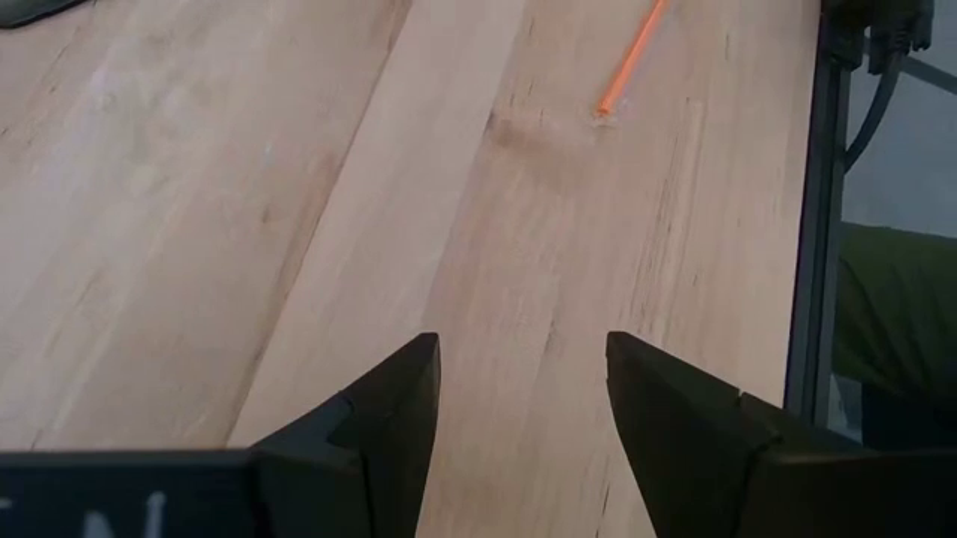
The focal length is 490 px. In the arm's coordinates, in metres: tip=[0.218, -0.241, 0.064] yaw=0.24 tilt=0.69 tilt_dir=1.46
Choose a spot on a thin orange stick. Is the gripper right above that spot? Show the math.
Thin orange stick: at (622, 75)
Spot straight below the gripper: (460, 379)
Error right in the picture: about 0.072 m
Error up in the picture: about 0.136 m
Picture right, in the arm's axes = (cos(yaw), sin(yaw)) = (cos(0.24), sin(0.24)) = (0.971, 0.238)
Picture up, in the arm's axes = (-sin(yaw), cos(yaw)) = (-0.238, 0.971)
Move = error right * picture right + error up * picture up = 0.072 * (0.971, 0.238) + 0.136 * (-0.238, 0.971) = (0.038, 0.149) m
Goal = tip + move = (0.218, -0.241) + (0.038, 0.149) = (0.256, -0.092) m
Distance to move = sqrt(0.038^2 + 0.149^2) = 0.154 m
Lined up (within 0.02 m)? 0.154 >= 0.02, so no
